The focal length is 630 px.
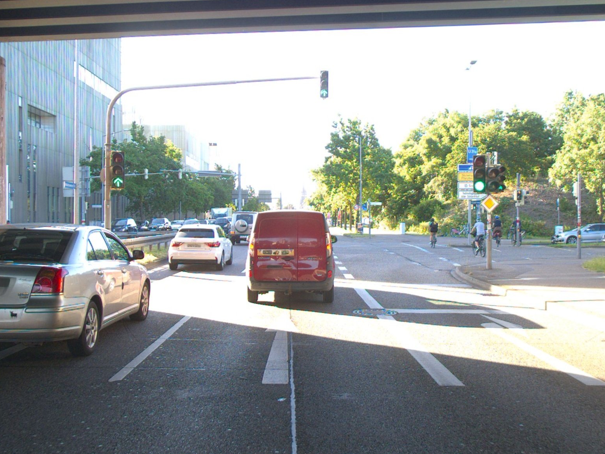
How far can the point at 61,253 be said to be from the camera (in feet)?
22.5

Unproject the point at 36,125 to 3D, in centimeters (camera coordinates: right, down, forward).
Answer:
(-2905, -1060, 6918)

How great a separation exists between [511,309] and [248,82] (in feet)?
38.5

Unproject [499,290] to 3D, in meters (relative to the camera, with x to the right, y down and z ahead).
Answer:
(4.63, 1.43, 14.80)

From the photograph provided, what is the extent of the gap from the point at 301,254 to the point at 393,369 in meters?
5.22

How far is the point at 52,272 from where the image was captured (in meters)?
6.52

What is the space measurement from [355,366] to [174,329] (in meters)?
3.35

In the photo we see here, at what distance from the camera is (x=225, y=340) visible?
839cm

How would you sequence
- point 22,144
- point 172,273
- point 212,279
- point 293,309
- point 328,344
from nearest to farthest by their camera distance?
point 328,344, point 293,309, point 212,279, point 172,273, point 22,144

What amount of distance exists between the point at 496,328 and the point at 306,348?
3200 millimetres

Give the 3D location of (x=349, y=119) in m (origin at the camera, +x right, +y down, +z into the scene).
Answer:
(5.15, -11.15, 68.45)

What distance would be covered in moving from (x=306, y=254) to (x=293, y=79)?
972cm

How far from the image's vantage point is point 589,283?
571 inches

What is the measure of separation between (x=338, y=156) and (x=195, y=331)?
59.6 metres

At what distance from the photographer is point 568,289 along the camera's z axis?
44.2 feet

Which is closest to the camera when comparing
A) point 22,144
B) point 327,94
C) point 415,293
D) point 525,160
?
point 415,293

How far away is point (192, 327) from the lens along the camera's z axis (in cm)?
948

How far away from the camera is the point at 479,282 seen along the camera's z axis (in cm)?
1654

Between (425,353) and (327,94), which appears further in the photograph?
(327,94)

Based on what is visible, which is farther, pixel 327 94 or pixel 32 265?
pixel 327 94

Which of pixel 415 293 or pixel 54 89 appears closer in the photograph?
pixel 415 293

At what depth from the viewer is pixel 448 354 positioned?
7.56 m

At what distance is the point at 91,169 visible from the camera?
68369mm
